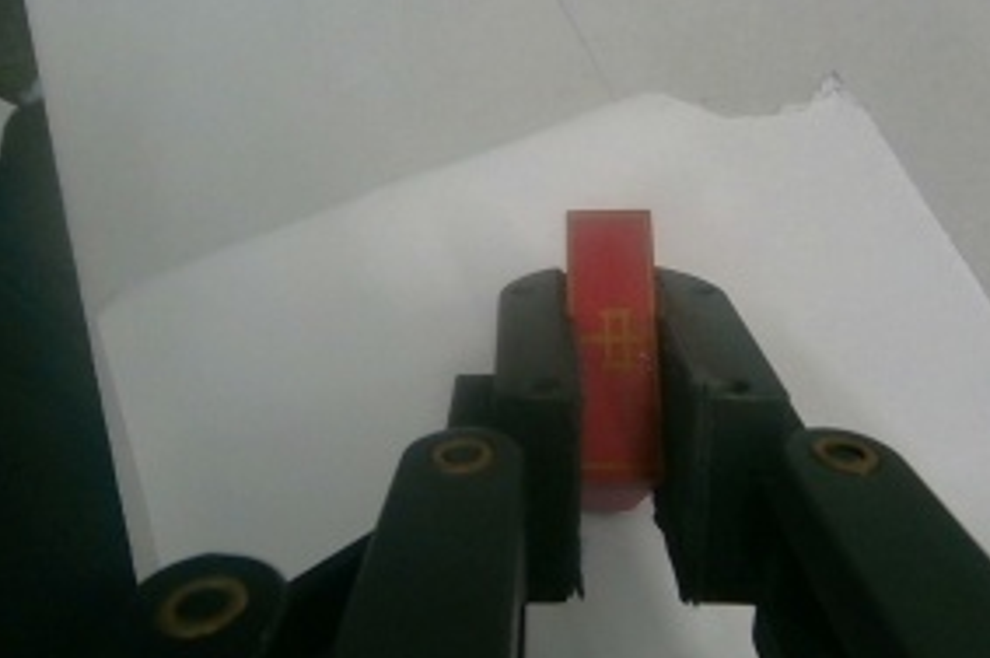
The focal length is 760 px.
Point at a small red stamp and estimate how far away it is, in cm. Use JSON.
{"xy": [610, 341], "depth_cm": 9.4}
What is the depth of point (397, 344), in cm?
13.2
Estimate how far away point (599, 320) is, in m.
0.095
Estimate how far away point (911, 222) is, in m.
0.135
